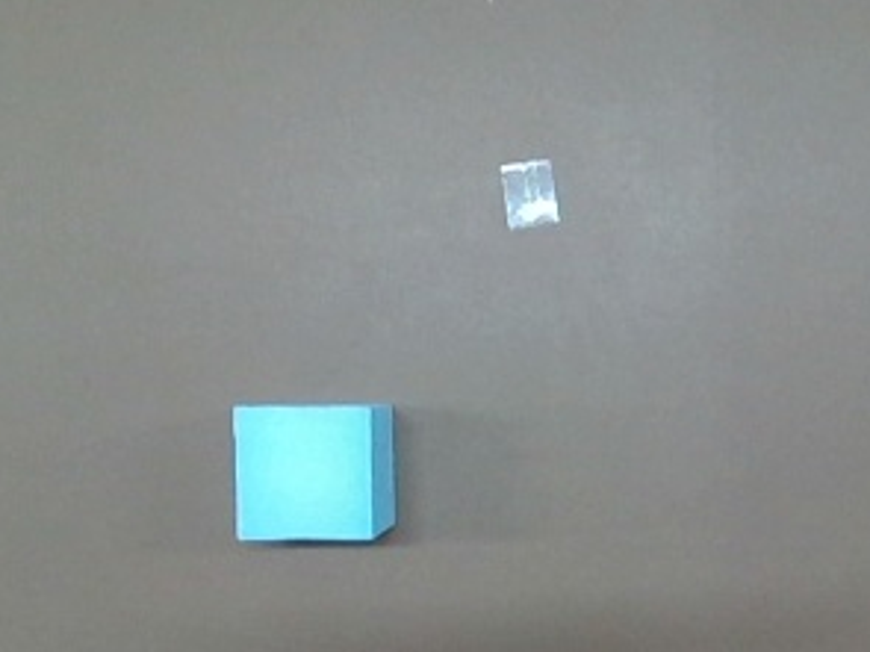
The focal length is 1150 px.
the blue block width estimate (cm) = 6.8
depth to the blue block (cm) = 49.5
